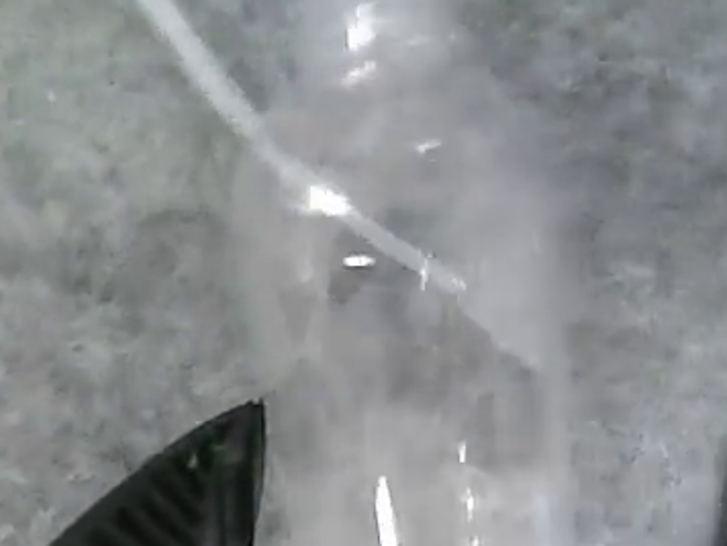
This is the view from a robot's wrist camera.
How far are the point at (76, 432) and the thin tube at (178, 25) from each other (cm)? Say it as you would aloud.
seven centimetres

How far are the point at (246, 483) and the point at (54, 504) from each other (cm)? Say it as you would aloud.
five centimetres

How far are the point at (693, 144) and the point at (184, 97) from each other (cm)? Say it as you would aloud.
eight centimetres

How far are the point at (587, 48) and the point at (674, 152) from each other (cm)? Say it as you would aloud.
two centimetres

Is the point at (54, 504) less than 40 centimetres away from where the picture was taken? Yes or no?
yes

Estimate the camera's range to the thin tube at (178, 25). Measure in cm. Say it as you would aloud.
thirteen centimetres

Distance of the point at (693, 144) from the lens (cm)? Say it as you would aloud.
fourteen centimetres

